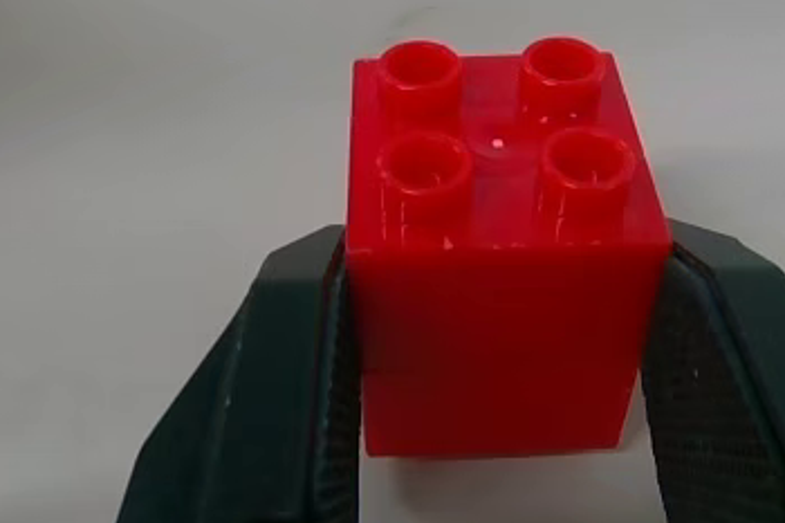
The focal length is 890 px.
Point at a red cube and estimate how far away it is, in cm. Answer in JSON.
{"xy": [501, 265], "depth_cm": 8.1}
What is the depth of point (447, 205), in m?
0.080
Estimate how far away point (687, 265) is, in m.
0.079
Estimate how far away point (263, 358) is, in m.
0.068
